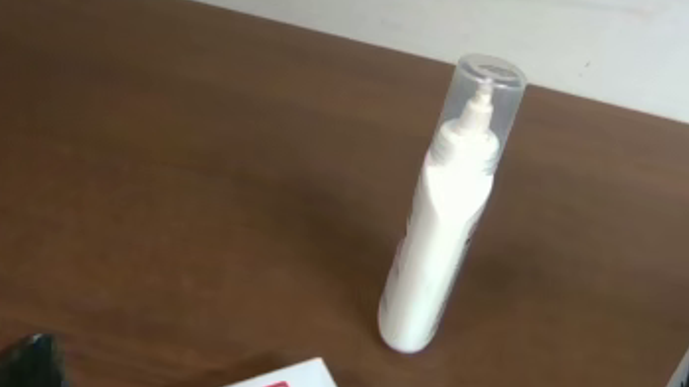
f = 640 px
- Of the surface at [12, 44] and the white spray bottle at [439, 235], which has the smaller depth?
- the white spray bottle at [439, 235]
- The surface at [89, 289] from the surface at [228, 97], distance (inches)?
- around 8.3 inches
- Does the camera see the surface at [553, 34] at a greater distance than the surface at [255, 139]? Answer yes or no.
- yes
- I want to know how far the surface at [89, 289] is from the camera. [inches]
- around 12.5 inches
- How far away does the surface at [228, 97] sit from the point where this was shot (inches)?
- around 19.2 inches
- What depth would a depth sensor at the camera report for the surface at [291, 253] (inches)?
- around 14.2 inches
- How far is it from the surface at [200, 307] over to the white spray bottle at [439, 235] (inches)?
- around 4.9 inches
